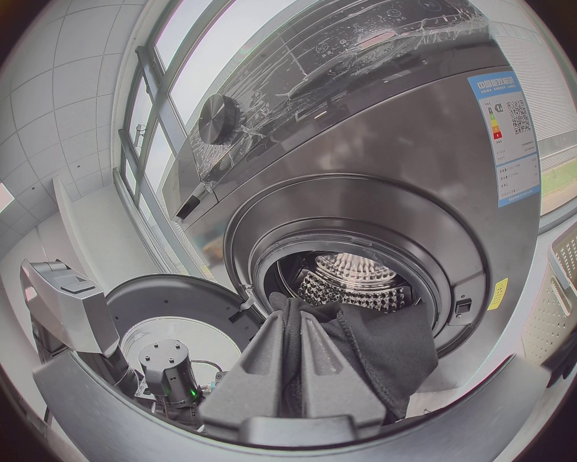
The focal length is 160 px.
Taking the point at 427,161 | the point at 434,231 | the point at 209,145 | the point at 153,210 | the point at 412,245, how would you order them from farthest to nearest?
the point at 153,210, the point at 209,145, the point at 412,245, the point at 434,231, the point at 427,161

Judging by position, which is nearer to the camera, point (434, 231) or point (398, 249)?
point (434, 231)

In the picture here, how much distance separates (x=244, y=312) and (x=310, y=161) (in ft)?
1.073

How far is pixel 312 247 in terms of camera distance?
19.5 centimetres

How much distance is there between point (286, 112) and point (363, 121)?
0.065 meters

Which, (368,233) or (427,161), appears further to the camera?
(368,233)

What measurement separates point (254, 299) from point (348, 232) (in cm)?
27.8

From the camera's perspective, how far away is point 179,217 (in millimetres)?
317

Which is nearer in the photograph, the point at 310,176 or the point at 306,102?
the point at 306,102

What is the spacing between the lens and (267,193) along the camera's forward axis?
184mm

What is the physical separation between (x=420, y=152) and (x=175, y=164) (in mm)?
356

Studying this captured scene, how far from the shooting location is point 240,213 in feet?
0.733

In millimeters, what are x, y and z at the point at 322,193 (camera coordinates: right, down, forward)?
(35, -38, 159)

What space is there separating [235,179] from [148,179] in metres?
2.642

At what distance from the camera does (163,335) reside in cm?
24.4

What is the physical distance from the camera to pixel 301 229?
20.0 cm

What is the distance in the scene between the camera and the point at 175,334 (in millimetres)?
254

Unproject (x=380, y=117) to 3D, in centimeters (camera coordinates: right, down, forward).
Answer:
(7.0, -8.7, 9.7)

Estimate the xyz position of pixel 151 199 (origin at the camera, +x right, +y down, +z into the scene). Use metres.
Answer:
(-1.977, -0.442, 1.879)

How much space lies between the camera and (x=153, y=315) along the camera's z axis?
0.796ft

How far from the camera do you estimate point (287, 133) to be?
0.134 metres

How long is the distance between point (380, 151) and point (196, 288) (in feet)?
1.173

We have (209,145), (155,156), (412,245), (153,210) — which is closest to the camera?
(412,245)
